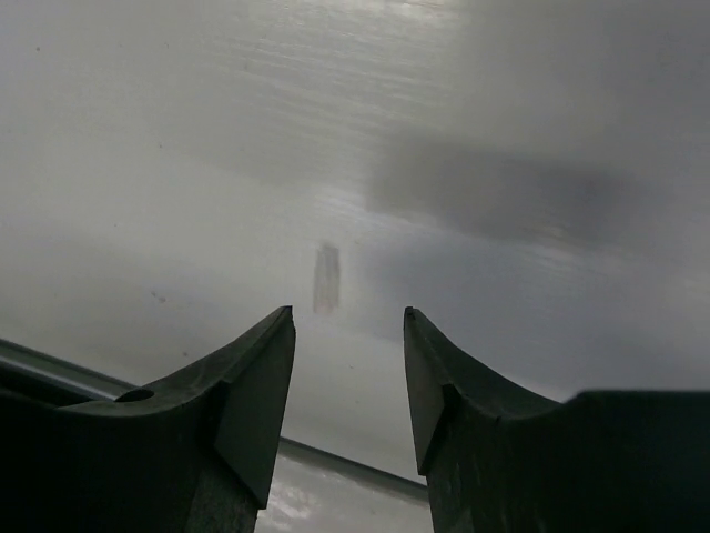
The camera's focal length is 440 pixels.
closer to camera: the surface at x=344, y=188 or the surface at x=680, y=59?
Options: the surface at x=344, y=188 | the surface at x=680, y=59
the surface at x=680, y=59
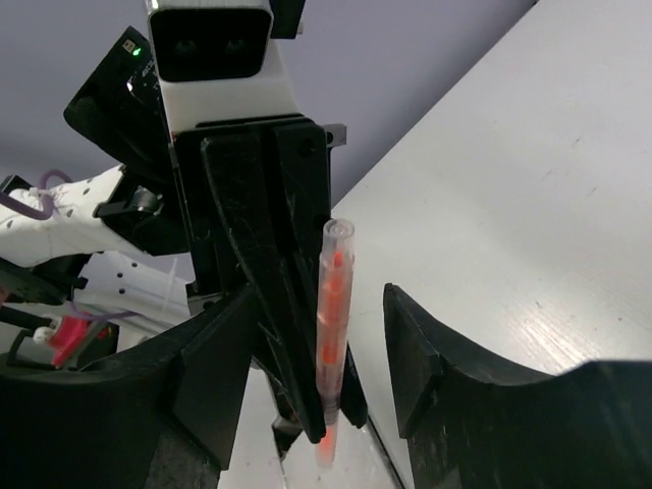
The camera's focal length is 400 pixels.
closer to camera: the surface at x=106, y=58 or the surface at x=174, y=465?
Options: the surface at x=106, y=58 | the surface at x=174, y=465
the surface at x=174, y=465
